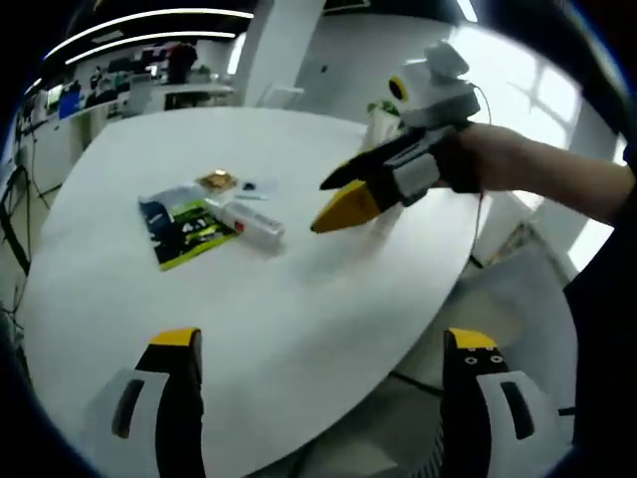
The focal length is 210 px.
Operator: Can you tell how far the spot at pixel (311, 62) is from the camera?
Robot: ~267.9 cm
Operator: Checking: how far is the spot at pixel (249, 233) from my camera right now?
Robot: ~25.5 cm
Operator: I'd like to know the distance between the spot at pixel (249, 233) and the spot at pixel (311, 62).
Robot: ~384.8 cm
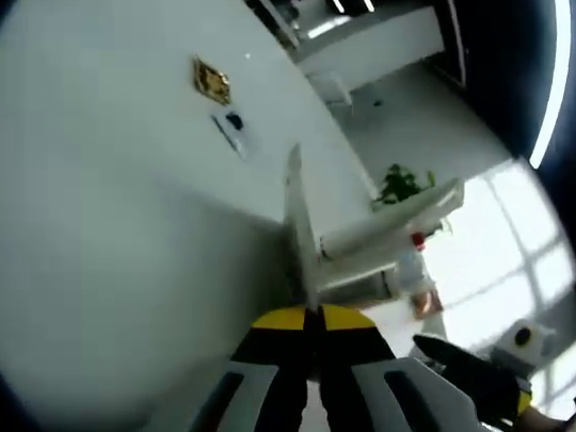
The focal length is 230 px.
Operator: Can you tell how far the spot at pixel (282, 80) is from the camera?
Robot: ~52.0 cm
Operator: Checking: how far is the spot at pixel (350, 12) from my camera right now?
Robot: ~344.0 cm
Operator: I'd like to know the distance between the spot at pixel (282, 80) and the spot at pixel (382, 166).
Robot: ~249.0 cm
